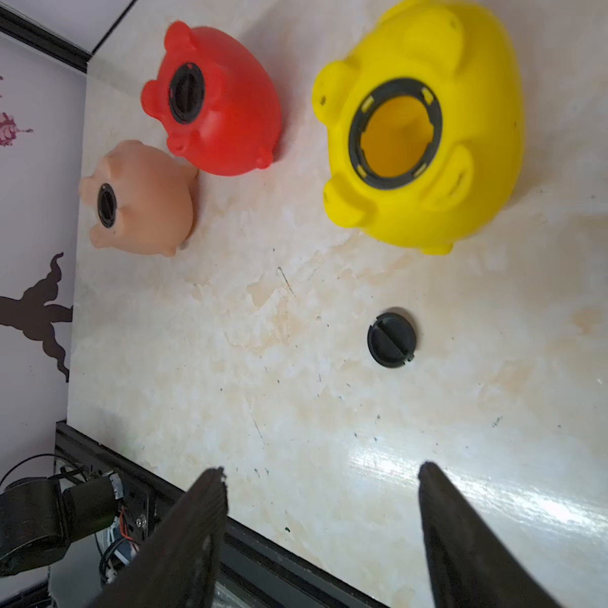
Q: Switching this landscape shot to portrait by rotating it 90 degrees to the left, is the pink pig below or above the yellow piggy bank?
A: below
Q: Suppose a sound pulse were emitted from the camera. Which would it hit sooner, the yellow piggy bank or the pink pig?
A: the yellow piggy bank
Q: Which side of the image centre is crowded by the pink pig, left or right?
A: left
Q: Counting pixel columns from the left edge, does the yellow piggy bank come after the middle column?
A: yes
